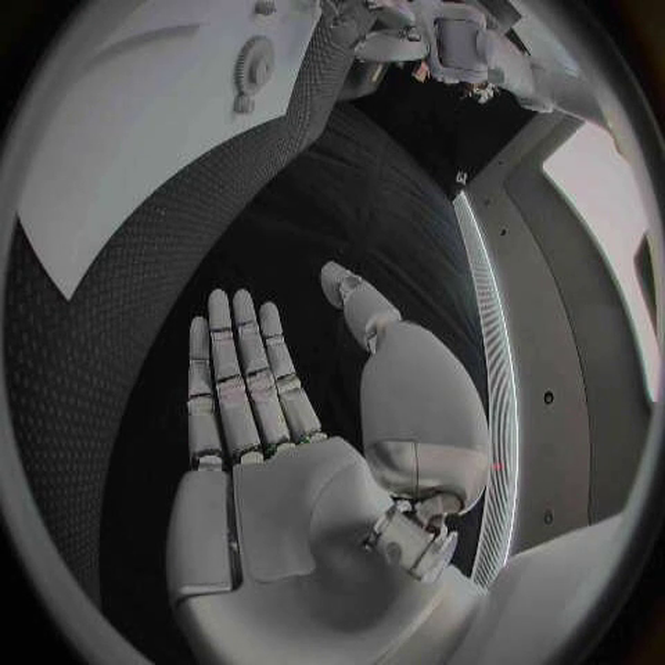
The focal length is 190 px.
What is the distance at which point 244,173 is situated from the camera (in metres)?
0.266

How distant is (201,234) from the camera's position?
0.236 meters

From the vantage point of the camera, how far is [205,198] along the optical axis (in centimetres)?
20.1

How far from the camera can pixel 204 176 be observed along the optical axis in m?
0.172

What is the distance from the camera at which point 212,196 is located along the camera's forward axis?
8.38 inches

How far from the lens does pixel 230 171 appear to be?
8.77 inches

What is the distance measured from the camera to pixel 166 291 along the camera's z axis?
0.669ft

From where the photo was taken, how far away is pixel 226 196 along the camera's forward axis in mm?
252

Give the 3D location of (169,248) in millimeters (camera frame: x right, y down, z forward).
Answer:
(-196, -83, 174)

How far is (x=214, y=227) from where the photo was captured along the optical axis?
0.266 meters
